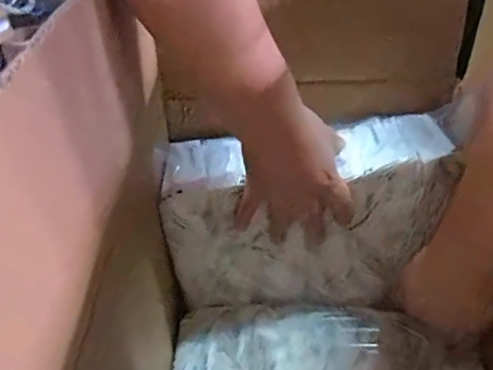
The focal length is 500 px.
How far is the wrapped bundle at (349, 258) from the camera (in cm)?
52.0
